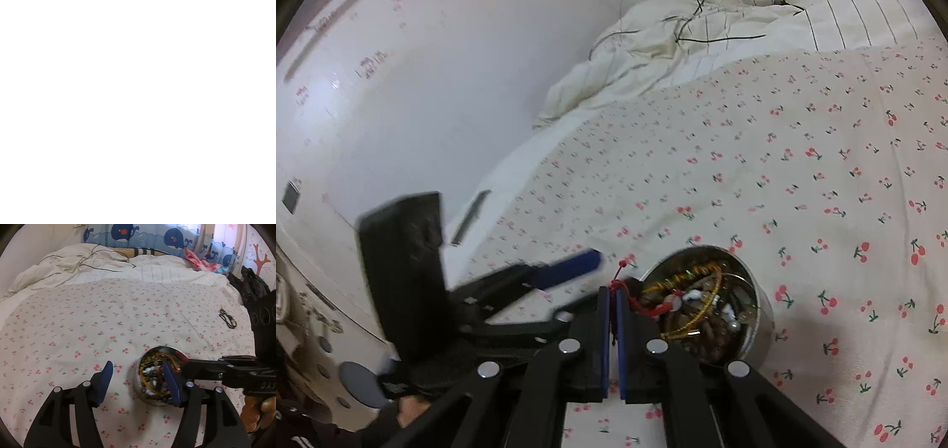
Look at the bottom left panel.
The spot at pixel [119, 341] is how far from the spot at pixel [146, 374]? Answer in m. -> 0.098
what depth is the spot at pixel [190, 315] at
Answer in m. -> 0.316
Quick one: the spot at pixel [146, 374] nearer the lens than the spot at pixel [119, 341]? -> yes
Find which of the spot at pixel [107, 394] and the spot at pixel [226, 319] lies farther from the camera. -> spot at pixel [226, 319]
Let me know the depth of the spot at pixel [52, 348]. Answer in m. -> 0.183
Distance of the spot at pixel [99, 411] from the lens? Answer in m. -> 0.137
